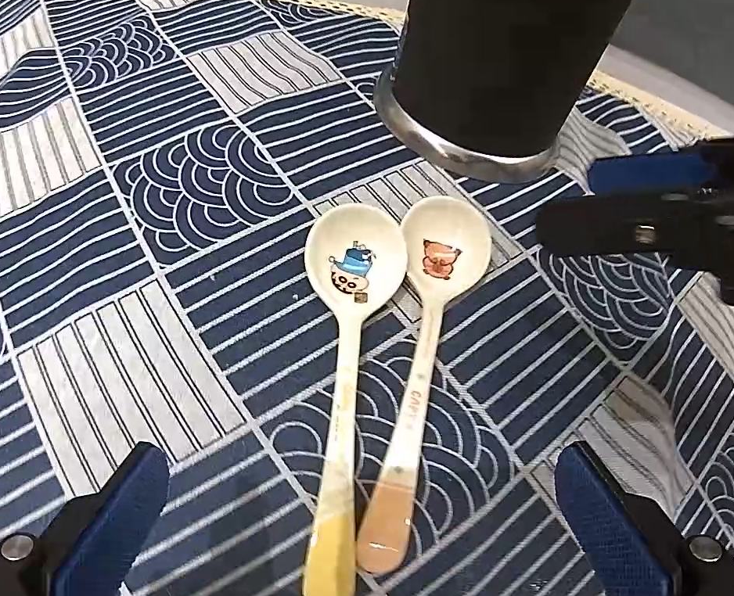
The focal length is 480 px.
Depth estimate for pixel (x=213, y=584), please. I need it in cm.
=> 13.4 centimeters
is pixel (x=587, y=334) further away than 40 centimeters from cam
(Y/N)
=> N
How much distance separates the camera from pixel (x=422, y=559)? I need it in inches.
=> 5.9 inches
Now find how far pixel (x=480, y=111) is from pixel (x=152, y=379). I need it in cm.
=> 18.7 centimeters
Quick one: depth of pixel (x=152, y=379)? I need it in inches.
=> 6.5 inches
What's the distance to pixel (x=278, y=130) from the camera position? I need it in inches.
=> 9.4 inches
